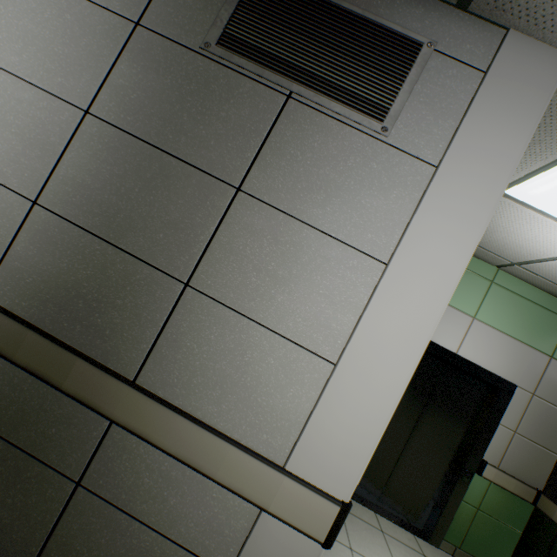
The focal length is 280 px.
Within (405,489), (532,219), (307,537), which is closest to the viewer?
(307,537)

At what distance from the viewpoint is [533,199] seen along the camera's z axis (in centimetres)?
210

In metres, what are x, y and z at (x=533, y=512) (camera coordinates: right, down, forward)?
(2.97, 2.72, 3.25)

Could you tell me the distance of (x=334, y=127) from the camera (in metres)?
1.26

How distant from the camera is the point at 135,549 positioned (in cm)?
118

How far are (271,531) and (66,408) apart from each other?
40.2 inches

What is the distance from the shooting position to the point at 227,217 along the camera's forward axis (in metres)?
1.25

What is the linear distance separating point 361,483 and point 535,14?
14.1ft

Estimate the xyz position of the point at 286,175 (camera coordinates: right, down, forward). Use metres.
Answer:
(0.04, -0.46, 1.25)

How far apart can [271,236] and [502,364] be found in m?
3.69

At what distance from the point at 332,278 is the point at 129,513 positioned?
133 centimetres

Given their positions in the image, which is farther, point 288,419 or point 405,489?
point 405,489

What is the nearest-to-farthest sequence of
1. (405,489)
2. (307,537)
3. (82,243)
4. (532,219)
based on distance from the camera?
1. (307,537)
2. (82,243)
3. (532,219)
4. (405,489)

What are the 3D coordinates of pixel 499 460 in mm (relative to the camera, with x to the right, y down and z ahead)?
(2621, 2166, 3309)

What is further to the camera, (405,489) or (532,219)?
(405,489)

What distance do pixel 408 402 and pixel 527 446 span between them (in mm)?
1411

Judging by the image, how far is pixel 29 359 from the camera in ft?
3.94

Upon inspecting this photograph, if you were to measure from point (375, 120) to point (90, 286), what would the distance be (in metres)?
1.48

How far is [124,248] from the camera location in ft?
4.14

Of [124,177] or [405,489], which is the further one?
[405,489]

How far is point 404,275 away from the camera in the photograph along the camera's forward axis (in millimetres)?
1184

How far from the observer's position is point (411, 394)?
3.49 meters

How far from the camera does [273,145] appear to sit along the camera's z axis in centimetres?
126
